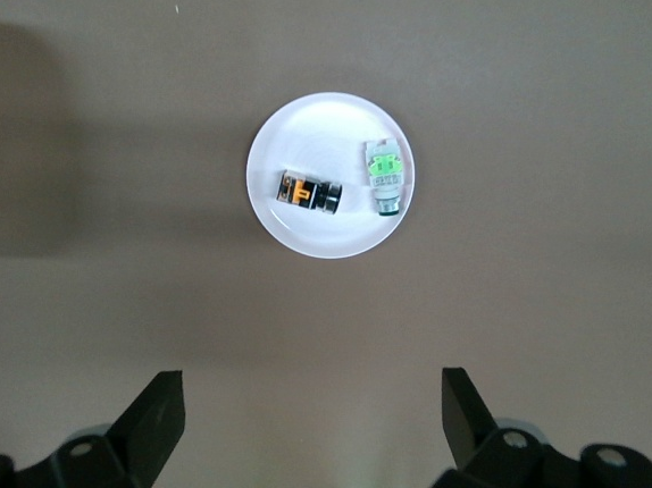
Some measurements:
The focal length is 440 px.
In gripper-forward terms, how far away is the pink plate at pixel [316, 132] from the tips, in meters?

0.329 meters

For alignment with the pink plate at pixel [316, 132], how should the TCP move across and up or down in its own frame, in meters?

left by 0.013 meters and up by 0.115 meters

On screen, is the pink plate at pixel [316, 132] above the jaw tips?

yes

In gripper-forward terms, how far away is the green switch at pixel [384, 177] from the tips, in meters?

0.315 meters

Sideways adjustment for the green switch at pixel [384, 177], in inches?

right by 2.4 inches

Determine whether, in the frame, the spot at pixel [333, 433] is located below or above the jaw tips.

below

